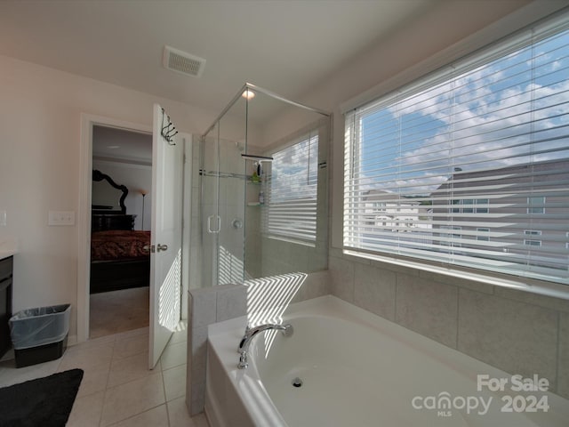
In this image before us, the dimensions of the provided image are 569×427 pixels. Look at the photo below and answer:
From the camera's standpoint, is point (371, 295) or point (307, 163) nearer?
point (371, 295)

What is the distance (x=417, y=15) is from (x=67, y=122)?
282 cm

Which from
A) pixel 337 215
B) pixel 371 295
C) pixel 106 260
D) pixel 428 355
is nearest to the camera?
pixel 428 355

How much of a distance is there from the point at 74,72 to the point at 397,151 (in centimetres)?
278

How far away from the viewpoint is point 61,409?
4.40 ft

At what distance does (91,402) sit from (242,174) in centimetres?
190

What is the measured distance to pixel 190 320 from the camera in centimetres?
132

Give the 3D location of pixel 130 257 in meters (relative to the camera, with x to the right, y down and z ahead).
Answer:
(-2.40, 0.68, 3.49)

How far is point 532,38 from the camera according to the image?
99 cm

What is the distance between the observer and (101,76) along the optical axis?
203cm

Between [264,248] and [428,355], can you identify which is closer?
[428,355]

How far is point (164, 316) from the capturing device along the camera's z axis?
1.95 m

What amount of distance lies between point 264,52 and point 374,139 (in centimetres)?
107

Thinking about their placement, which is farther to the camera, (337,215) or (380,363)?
(337,215)

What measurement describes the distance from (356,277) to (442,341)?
2.03 feet

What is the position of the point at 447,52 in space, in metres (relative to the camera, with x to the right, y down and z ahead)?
(0.88, -0.87, 1.21)

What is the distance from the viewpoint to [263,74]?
6.58 ft

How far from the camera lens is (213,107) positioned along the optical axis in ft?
8.44

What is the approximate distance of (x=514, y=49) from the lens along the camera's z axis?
1047mm

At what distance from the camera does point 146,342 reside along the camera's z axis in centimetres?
209

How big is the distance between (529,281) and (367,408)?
1046 mm

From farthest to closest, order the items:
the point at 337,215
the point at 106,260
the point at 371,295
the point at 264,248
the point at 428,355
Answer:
the point at 106,260
the point at 264,248
the point at 337,215
the point at 371,295
the point at 428,355

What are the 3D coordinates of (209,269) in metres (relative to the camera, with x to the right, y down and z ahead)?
(-0.78, 0.58, 2.33)
